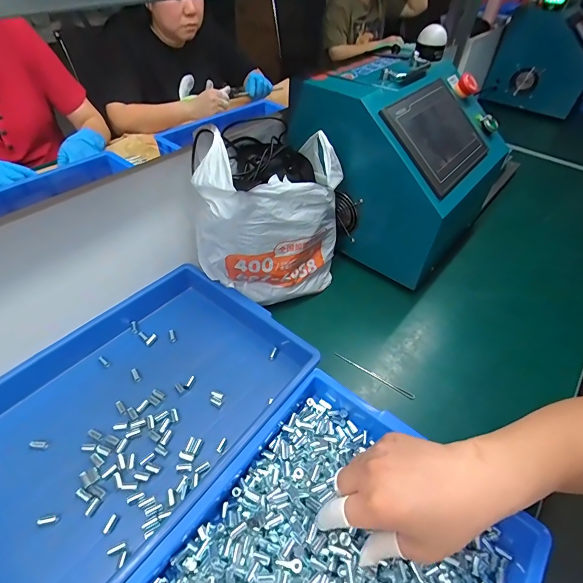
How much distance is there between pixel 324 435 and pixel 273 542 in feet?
0.403

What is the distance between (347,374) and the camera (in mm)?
505

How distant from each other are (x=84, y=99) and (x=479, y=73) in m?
1.246

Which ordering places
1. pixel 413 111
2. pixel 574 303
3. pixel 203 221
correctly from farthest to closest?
pixel 574 303, pixel 413 111, pixel 203 221

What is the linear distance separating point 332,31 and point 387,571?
6.838 ft

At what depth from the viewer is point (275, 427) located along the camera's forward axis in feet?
1.400

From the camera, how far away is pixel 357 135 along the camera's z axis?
0.505 metres

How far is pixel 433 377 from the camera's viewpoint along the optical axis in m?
0.490

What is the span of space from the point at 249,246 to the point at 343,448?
280 mm

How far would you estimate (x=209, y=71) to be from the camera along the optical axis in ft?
3.926

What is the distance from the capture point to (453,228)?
69.1 centimetres

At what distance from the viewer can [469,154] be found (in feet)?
1.909

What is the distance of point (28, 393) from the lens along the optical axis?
0.457m

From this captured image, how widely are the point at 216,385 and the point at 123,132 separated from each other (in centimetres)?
89.4

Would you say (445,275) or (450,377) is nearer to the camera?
(450,377)

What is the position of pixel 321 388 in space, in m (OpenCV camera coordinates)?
(0.040, 0.129, 0.462)

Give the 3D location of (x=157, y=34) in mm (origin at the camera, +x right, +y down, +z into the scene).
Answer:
(-397, -761, 1030)

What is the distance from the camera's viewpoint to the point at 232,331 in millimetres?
538

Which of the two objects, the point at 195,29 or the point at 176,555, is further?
the point at 195,29

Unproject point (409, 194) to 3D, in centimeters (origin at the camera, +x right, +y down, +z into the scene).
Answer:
(17.0, -14.0, 50.1)

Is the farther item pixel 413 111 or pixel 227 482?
pixel 413 111

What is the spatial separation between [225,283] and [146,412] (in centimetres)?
21.3

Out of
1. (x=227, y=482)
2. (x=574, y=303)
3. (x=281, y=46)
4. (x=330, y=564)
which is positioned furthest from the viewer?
(x=281, y=46)
